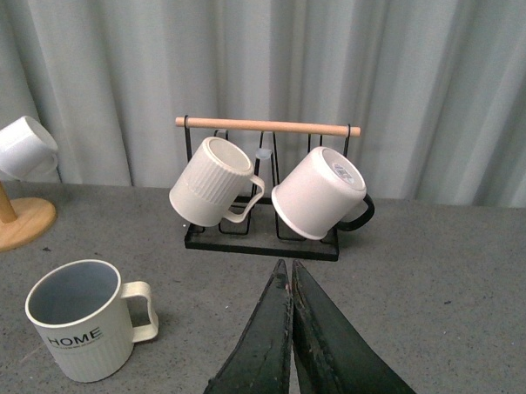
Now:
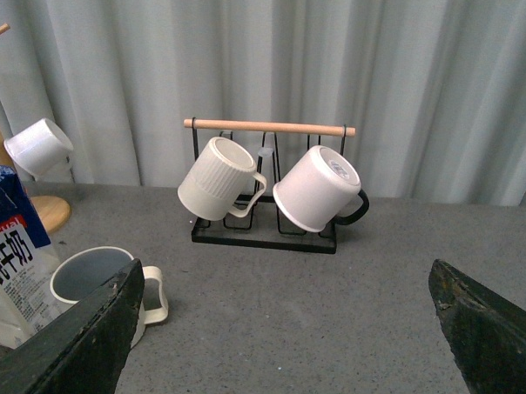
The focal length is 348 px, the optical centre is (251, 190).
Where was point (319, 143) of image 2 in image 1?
[320, 142]
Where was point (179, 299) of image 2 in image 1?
[171, 313]
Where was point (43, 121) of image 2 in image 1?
[23, 119]
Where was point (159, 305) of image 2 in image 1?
[148, 322]
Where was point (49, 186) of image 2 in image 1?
[34, 187]
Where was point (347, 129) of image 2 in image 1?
[351, 128]
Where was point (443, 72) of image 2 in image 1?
[452, 67]
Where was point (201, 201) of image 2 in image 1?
[194, 206]
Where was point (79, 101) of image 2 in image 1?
[64, 97]
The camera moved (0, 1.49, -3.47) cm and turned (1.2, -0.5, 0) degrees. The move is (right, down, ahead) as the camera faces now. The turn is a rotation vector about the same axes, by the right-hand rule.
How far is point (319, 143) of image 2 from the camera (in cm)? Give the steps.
In image 1: (320, 142)
Lens distortion: small
With the camera's turn undone = (320, 142) rotated by (-1.2, 0.5, 0) degrees = (323, 149)
Disparity in y = 149 - 143 = 6 px, too small to triangulate
Estimated depth ≈ 53.3 cm
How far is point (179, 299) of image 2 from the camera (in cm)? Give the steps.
In image 1: (171, 313)
Lens distortion: small
With the camera's turn undone = (171, 313) rotated by (-1.2, 0.5, 0) degrees = (174, 321)
Disparity in y = 321 - 299 = 22 px
Pixels from centre = 321 - 190 = 131 px
Depth = (focal length · move down - pixels from centre · move ahead) / disparity = (348 · 1.49 - 131 · (-3.47)) / 22 = (518.52 - (-454.57)) / 22 = 973.09 / 22 = 44.2 cm
